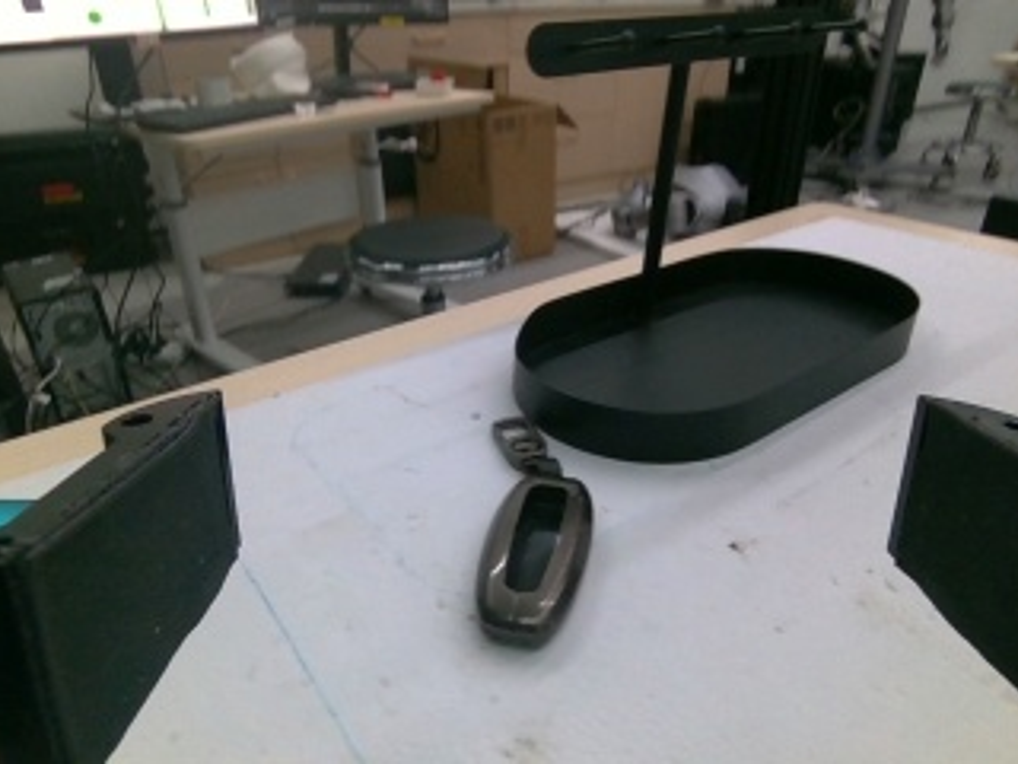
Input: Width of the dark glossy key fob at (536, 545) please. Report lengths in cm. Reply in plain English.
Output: Side to side, the width of the dark glossy key fob at (536, 545) is about 3.9 cm.
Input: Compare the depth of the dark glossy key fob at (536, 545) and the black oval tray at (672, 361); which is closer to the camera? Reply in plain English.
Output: In this photo, of the dark glossy key fob at (536, 545) and the black oval tray at (672, 361), the one closer to the camera is the dark glossy key fob.
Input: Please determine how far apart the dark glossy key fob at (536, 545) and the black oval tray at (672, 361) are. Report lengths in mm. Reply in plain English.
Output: The 3D distance between the dark glossy key fob at (536, 545) and the black oval tray at (672, 361) comes to 206 mm.
